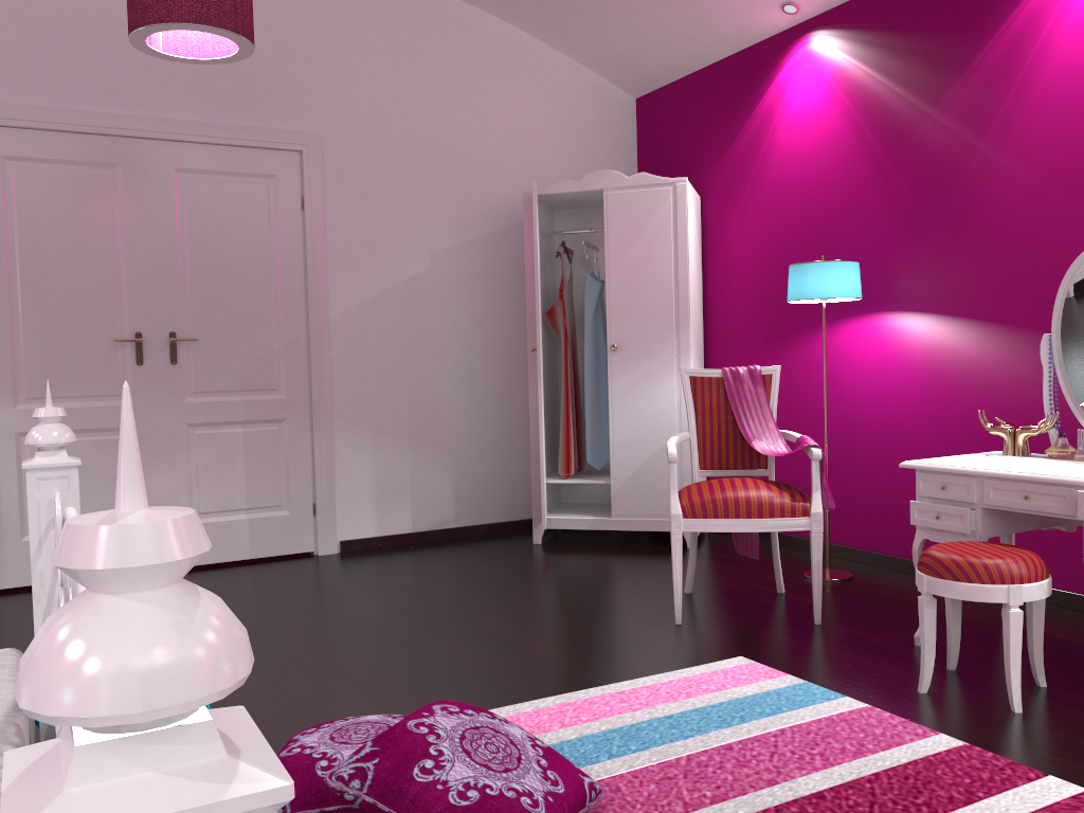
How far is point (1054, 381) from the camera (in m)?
3.04
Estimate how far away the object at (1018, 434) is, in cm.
307.2
